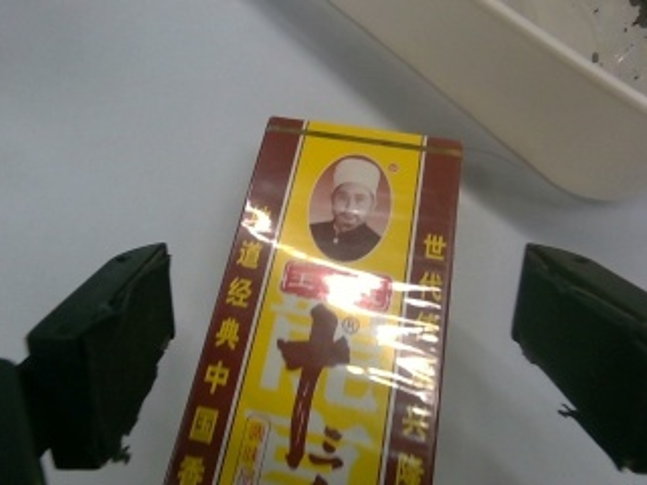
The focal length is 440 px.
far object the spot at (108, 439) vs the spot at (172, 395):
The spot at (172, 395)
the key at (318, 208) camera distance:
Can't see any key
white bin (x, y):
(524, 102)
